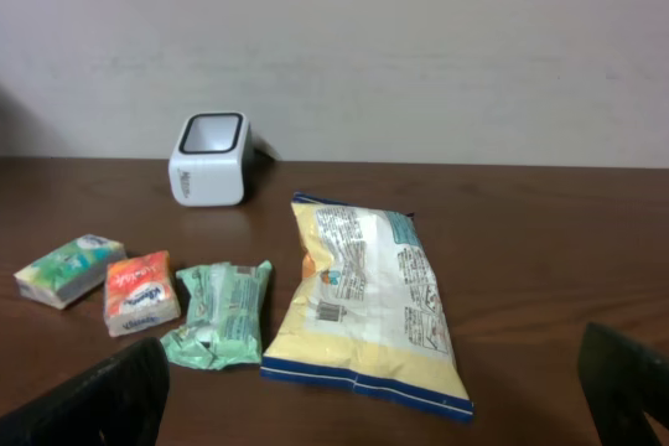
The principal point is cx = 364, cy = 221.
Give me the signed offset of the teal packet from the camera along each of the axes x right, y down, z forward, in inches.

-4.0, 3.3, 10.9

